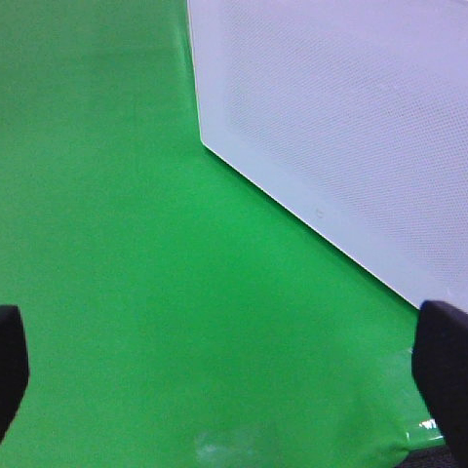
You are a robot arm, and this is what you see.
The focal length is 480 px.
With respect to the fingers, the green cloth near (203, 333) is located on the left.
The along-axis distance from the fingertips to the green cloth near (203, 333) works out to 0.229 meters.
